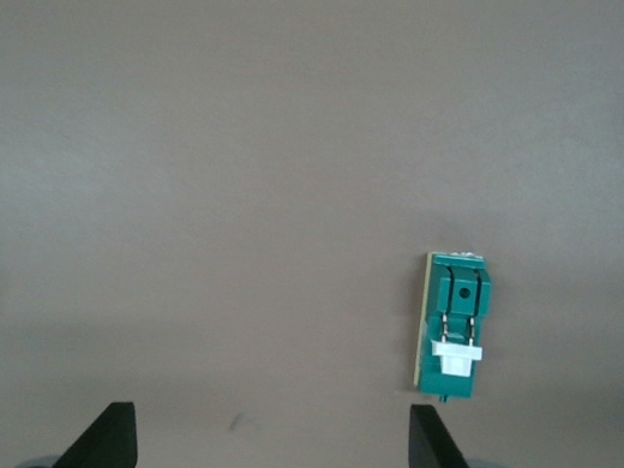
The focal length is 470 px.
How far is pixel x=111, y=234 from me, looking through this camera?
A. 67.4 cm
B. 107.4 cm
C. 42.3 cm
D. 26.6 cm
C
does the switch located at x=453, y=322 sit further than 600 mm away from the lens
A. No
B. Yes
A
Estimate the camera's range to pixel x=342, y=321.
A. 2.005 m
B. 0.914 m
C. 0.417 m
C
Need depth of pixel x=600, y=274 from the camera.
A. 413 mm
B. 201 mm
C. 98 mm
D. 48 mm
A
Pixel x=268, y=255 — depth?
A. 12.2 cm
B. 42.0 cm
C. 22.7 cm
B
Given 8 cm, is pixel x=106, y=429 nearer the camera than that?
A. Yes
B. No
B
